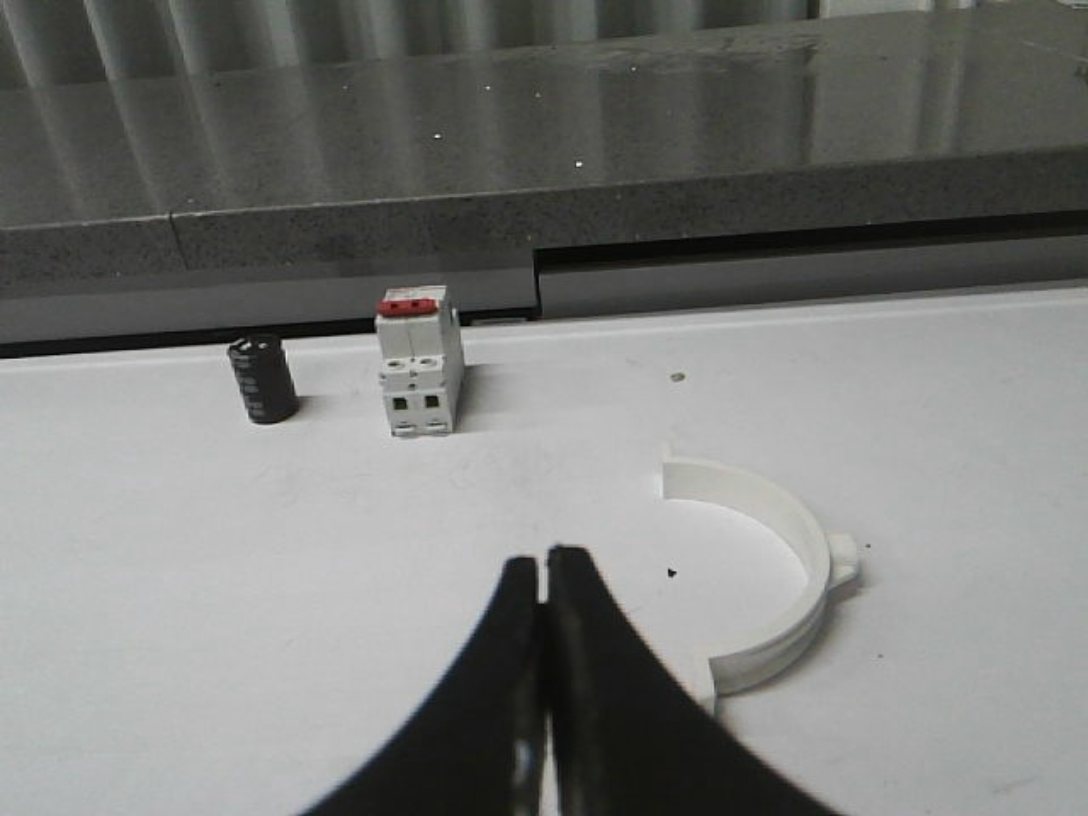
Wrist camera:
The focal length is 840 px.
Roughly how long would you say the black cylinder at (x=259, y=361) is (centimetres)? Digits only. 5.1
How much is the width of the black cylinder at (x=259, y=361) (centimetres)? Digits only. 2.8
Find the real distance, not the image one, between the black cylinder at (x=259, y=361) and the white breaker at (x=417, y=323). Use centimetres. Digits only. 9.8
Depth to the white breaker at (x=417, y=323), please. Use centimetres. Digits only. 45.0
